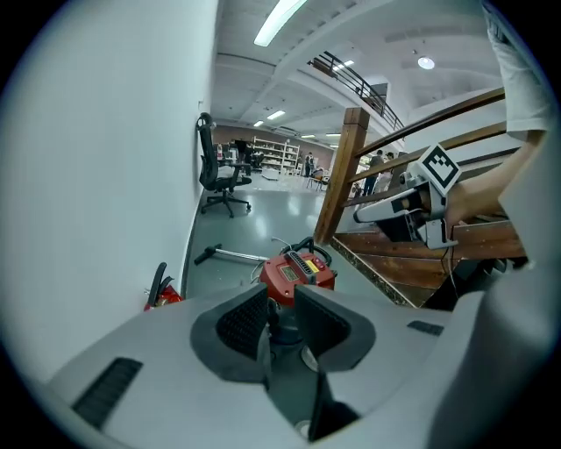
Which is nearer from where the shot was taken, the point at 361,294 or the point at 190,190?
the point at 361,294

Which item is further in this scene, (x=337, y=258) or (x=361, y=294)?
(x=337, y=258)

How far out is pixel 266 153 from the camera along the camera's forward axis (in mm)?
5218

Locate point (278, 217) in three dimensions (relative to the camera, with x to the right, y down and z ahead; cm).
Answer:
(-1.7, -5.8, 178.4)

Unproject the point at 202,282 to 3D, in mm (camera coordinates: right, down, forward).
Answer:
(-486, 386, 727)

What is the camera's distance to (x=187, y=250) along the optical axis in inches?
32.11

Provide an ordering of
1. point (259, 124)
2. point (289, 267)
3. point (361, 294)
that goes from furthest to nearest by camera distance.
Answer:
point (259, 124) > point (361, 294) > point (289, 267)

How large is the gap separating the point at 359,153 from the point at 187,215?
4.845ft

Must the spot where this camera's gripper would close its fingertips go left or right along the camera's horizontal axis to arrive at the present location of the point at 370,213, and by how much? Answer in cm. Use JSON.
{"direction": "right", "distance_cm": 13.5}

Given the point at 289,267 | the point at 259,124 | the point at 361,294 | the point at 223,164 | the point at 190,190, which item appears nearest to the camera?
the point at 289,267

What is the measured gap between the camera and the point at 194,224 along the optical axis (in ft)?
3.864

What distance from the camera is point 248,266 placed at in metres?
0.931

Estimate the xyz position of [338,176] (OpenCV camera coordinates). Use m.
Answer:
(0.495, -0.380, 1.017)

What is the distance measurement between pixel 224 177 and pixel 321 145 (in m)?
5.412

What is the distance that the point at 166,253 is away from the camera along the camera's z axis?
499 millimetres

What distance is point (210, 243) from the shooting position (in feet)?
3.540

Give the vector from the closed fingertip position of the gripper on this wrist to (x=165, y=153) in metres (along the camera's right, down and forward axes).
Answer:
(-0.563, -0.386, 0.369)

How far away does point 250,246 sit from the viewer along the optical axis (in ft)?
3.744

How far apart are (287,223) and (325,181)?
13.688 feet

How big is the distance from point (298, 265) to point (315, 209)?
2129 mm

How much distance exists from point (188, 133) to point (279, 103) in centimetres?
411.8

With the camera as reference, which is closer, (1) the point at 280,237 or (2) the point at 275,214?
(1) the point at 280,237

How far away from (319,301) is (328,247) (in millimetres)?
1357

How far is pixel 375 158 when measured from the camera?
3282 millimetres

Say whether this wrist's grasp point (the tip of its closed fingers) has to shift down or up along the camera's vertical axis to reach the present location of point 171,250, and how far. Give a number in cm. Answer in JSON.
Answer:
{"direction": "down", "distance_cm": 9.2}

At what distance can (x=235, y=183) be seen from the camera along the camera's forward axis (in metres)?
1.426

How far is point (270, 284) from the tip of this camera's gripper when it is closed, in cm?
28.7
